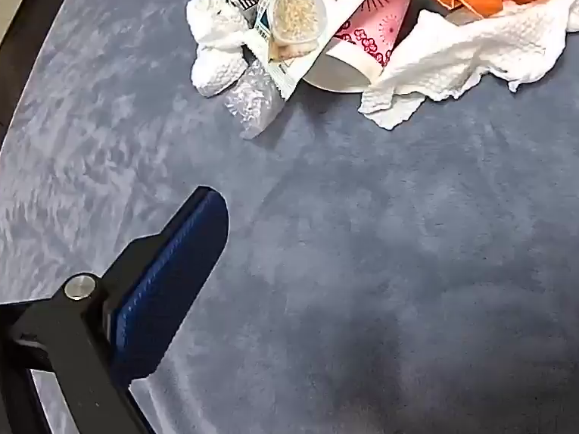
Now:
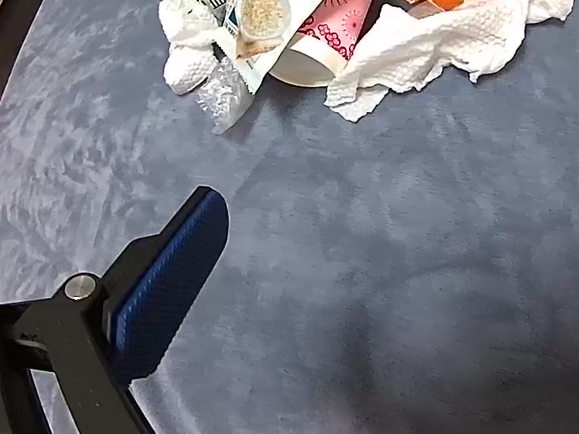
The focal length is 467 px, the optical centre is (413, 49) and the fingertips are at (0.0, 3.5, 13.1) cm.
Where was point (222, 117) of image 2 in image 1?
[252, 122]
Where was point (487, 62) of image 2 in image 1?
[526, 71]
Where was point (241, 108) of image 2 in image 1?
[272, 113]
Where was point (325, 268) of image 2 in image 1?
[355, 279]
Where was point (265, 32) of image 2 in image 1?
[299, 35]
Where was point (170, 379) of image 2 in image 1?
[190, 388]
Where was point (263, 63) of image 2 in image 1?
[297, 68]
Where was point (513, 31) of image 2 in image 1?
[553, 40]
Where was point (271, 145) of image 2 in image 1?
[301, 151]
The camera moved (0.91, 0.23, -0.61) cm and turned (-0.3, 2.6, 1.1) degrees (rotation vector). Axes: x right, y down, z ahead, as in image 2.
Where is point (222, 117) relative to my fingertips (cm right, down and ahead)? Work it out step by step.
Match in image 1: (252, 122)
Lens distortion: too large to triangulate
Depth by eye ≈ 26.0 cm
Right of the camera ≈ -11.4 cm
Down from the camera ≈ 4.1 cm
Offset = (right, down, depth) - fingertips = (-11.4, 4.1, 26.0) - (0.0, 3.5, 13.1) = (-11.4, 0.6, 12.9) cm
Between the fingers? no
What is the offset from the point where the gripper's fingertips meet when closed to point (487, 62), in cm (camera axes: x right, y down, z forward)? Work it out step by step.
Match in image 1: (526, 71)
Lens distortion: too large to triangulate
Depth by eye ≈ 26.5 cm
Right of the camera = (x - centre x) × depth / focal length = (487 - 413) × 26.5 / 467 = 4.2 cm
Down from the camera = (y - centre y) × depth / focal length = (62 - 49) × 26.5 / 467 = 0.7 cm
Offset = (right, down, depth) - fingertips = (4.2, 0.7, 26.5) - (0.0, 3.5, 13.1) = (4.2, -2.8, 13.4) cm
Between the fingers? no
